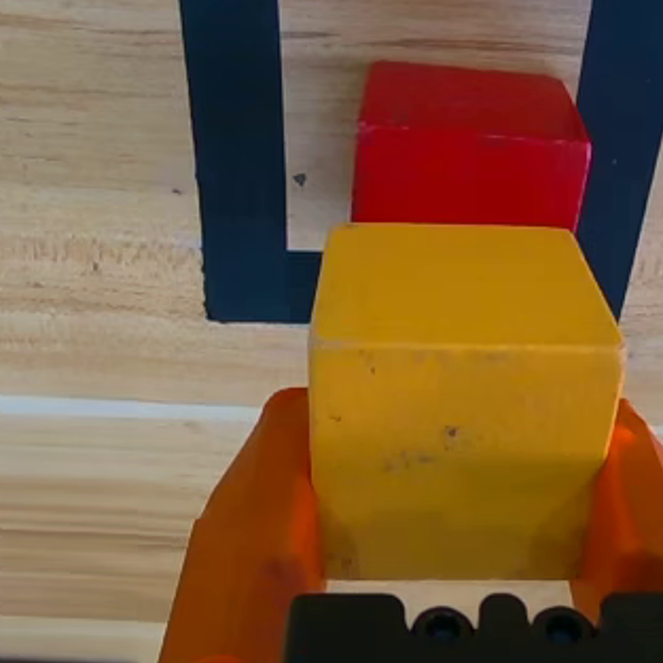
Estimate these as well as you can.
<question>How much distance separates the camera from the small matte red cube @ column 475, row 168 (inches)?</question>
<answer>I'd estimate 5.5 in.</answer>
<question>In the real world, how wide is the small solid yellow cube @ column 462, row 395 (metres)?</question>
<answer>Probably around 0.041 m.</answer>
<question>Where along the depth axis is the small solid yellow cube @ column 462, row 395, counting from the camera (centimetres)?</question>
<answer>11.0 cm.</answer>
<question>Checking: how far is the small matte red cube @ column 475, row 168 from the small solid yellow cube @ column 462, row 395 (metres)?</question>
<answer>Looks like 0.049 m.</answer>
